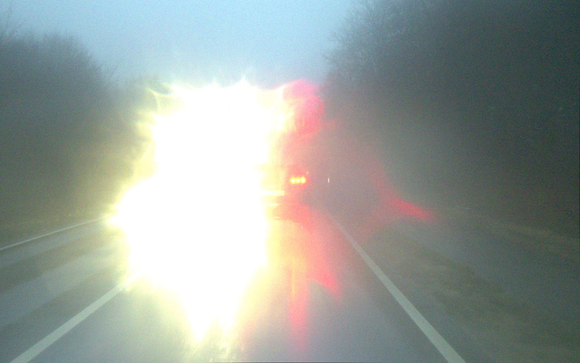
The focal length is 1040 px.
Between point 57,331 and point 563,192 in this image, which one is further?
point 563,192

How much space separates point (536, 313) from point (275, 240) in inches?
441

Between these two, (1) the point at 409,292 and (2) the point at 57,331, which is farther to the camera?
(1) the point at 409,292

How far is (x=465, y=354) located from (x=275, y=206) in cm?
1331

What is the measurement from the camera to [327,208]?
70.8 ft

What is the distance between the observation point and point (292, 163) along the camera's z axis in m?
21.6

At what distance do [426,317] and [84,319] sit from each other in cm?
335

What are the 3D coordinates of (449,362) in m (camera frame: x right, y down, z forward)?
(1.29, 1.46, 8.27)

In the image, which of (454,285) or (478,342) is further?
(454,285)

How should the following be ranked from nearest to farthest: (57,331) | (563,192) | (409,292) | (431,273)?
(57,331) < (409,292) < (431,273) < (563,192)

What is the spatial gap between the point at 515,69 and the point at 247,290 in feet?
82.7

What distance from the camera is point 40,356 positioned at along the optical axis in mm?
8227

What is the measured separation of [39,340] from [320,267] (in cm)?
1338

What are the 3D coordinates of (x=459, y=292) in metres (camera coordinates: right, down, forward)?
(2.08, 1.38, 12.52)

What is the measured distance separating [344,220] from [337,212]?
0.69 ft

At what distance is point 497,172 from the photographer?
4738cm

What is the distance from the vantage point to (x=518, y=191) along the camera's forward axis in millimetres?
43932

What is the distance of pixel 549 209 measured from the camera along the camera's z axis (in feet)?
121

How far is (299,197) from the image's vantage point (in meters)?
21.5

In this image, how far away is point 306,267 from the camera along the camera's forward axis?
21.4m

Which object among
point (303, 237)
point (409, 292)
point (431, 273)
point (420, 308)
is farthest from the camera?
point (303, 237)

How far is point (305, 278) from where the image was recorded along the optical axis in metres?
21.4

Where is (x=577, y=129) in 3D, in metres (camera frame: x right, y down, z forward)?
(9.66, -1.60, 34.49)
